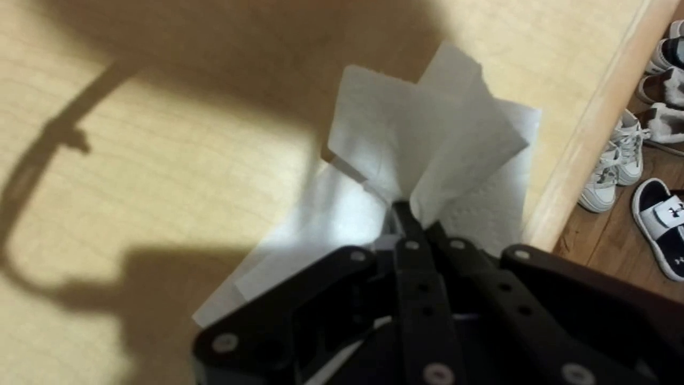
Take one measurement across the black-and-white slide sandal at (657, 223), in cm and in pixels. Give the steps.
Physical size ≈ 22.2 cm
Edges: (657, 178), (657, 262)
Size in the image = 262 − 178 = 84 px
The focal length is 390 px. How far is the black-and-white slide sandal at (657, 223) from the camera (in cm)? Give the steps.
Depth = focal length × physical size / size in the image = 390 × 22.2 / 84 = 103.1 cm
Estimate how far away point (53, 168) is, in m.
0.169
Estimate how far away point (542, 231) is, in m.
0.183
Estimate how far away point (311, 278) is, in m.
0.109
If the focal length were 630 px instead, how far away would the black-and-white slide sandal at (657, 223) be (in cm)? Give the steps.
Depth = focal length × physical size / size in the image = 630 × 22.2 / 84 = 166.5 cm
